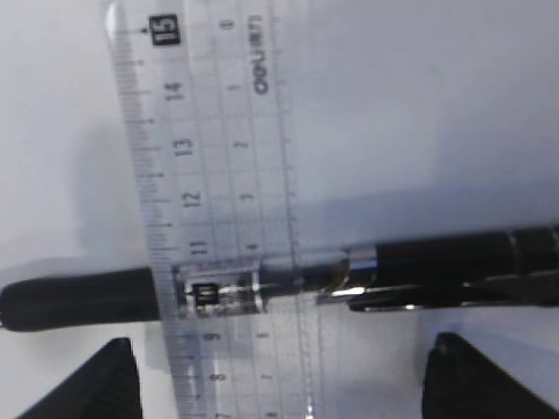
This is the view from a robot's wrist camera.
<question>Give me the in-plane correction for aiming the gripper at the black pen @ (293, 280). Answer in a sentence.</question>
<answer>Lining the jaws up with the black pen @ (293, 280) requires a translation of 0.3 cm right and 1.7 cm up.</answer>
